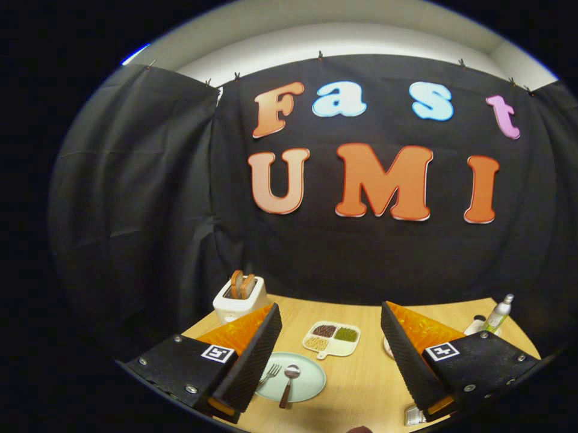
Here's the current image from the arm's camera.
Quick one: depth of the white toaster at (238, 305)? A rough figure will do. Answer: Around 47cm
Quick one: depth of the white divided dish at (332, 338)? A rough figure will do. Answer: Around 47cm
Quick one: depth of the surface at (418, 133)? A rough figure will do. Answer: Around 55cm
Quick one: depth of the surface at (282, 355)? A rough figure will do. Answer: Around 40cm
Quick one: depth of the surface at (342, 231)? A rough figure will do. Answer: Around 75cm
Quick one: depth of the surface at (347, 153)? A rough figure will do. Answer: Around 68cm
